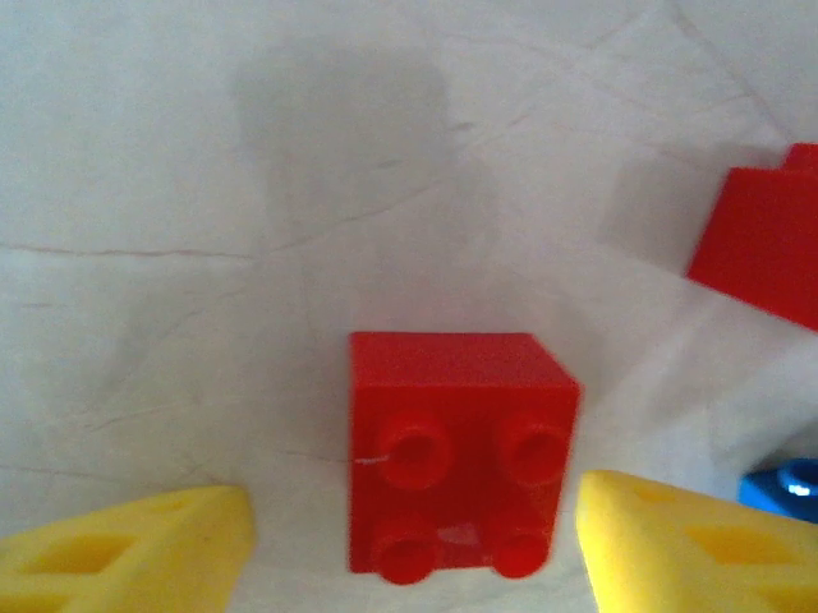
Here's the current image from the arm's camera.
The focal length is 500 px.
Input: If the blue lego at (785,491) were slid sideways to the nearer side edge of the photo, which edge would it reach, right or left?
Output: right
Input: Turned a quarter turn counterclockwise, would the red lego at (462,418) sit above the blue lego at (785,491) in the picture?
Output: no
